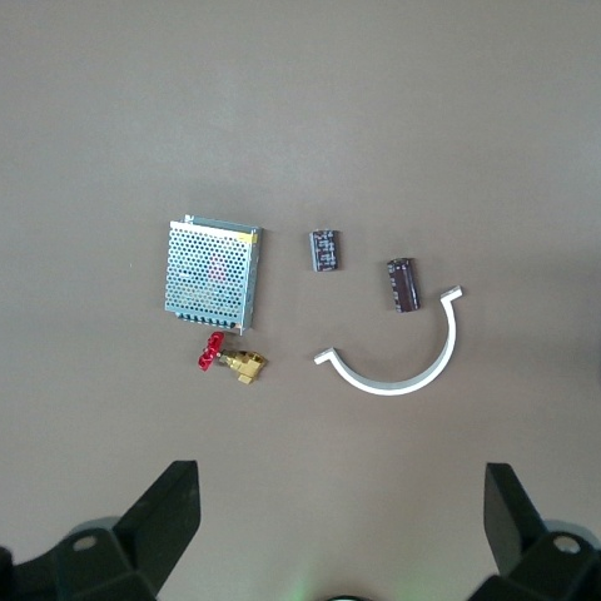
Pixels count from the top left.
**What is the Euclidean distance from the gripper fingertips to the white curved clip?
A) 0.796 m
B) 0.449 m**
B

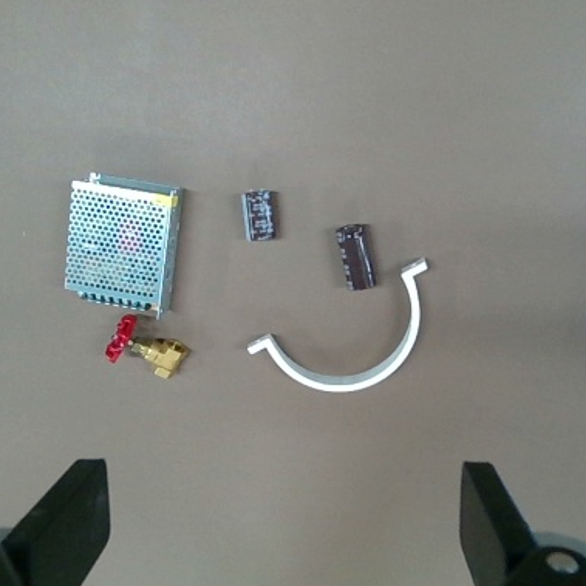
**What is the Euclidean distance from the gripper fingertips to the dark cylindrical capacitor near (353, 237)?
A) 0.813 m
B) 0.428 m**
B

